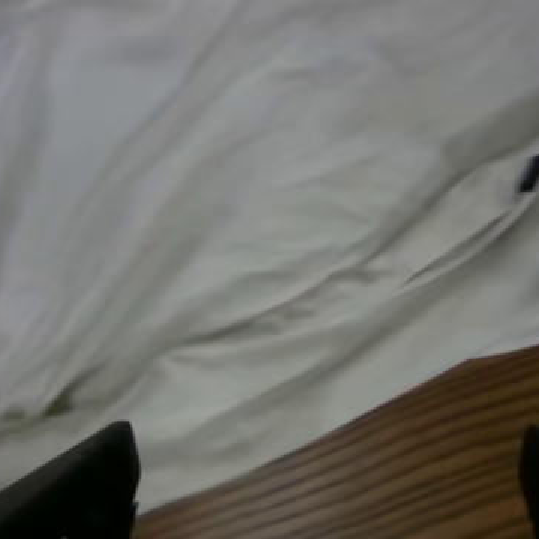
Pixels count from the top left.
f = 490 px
do i go right to grab the white fabric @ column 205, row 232?
No

